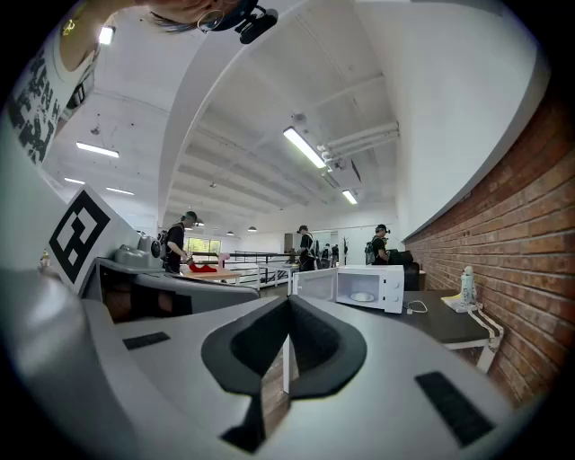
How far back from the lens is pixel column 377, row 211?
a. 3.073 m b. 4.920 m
b
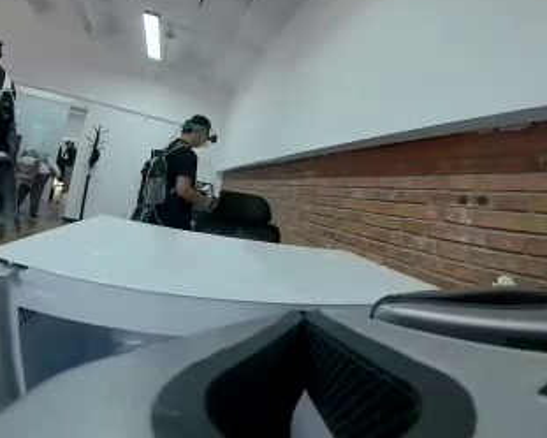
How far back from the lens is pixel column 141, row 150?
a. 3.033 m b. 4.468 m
b
